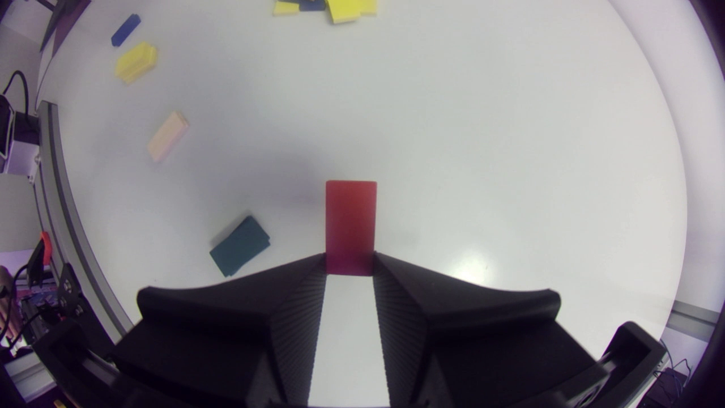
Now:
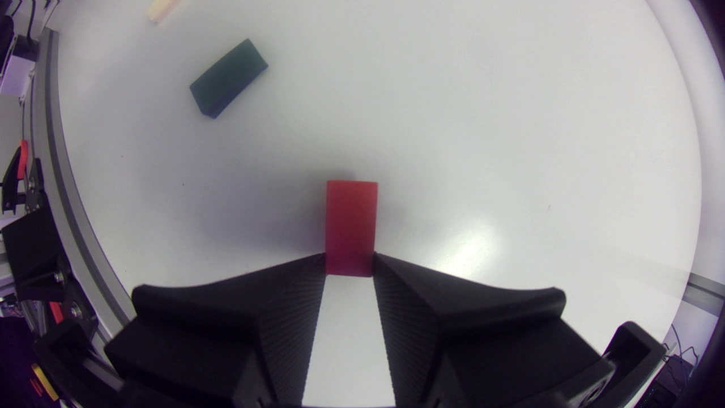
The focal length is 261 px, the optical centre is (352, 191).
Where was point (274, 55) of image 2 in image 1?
[273, 227]
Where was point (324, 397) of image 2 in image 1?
out of view
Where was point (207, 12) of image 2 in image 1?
[206, 164]
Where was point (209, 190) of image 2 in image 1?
hidden
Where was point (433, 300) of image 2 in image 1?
on the gripper
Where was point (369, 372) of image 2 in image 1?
out of view
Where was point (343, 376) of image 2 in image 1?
out of view
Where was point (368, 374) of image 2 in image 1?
out of view
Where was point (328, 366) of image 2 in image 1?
out of view
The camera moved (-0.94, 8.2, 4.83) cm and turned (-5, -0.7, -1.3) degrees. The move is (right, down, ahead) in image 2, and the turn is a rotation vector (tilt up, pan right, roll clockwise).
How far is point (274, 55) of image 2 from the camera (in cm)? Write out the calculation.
Match in image 1: (273, 227)
Lens distortion: too large to triangulate
Estimated depth ≈ 12.3 cm
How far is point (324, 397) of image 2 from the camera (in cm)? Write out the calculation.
Match in image 1: out of view, so can't triangulate
Estimated depth ≈ 13.4 cm
